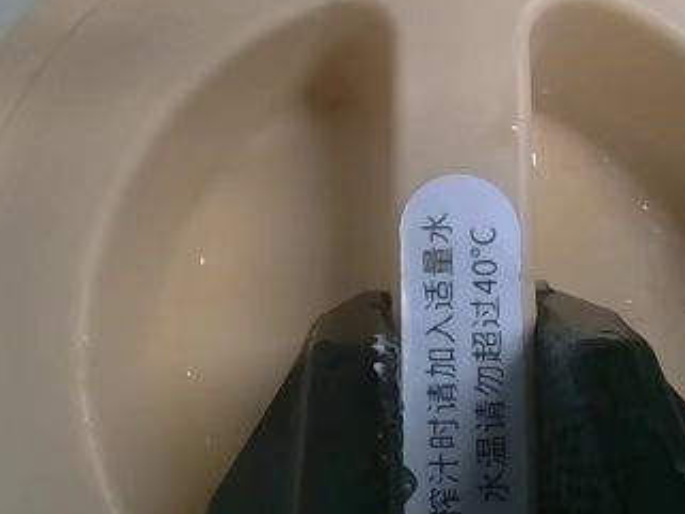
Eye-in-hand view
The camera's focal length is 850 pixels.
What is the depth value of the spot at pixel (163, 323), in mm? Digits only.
110
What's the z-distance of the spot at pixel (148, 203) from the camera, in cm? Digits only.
10.6
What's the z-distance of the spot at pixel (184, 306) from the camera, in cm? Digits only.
11.2
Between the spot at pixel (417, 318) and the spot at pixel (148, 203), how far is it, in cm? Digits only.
3.9
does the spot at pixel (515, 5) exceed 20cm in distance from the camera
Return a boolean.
false
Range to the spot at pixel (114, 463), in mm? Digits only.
95
